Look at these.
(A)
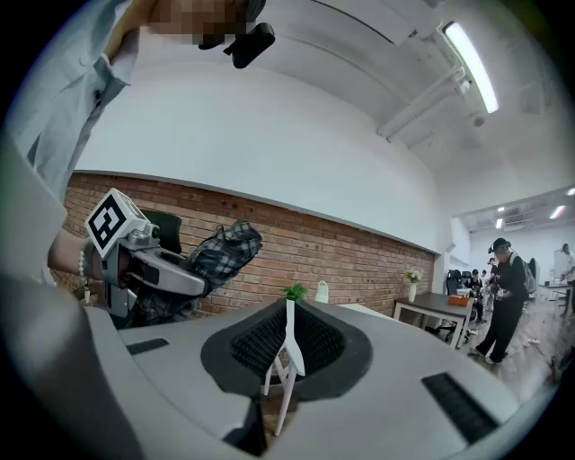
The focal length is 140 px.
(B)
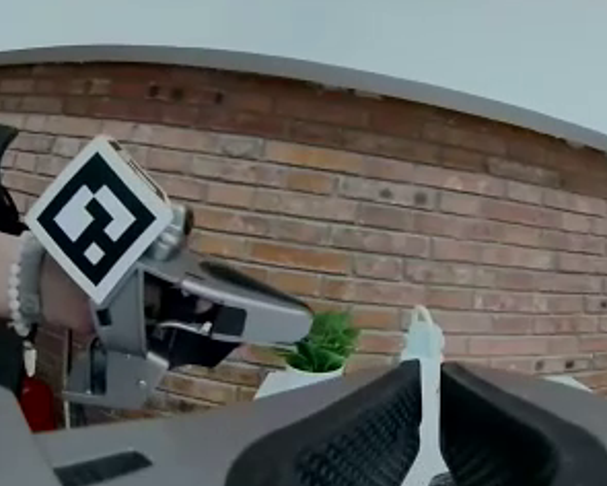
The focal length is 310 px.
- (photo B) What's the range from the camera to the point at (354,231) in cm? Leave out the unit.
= 75
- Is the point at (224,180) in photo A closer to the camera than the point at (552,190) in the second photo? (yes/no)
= no
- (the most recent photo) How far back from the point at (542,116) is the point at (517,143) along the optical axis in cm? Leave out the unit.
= 12
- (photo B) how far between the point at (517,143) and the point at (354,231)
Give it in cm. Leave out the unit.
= 51
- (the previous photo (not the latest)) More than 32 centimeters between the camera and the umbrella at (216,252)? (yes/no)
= no
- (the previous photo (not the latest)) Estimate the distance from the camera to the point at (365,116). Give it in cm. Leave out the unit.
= 146
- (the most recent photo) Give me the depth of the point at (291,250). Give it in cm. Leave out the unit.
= 78
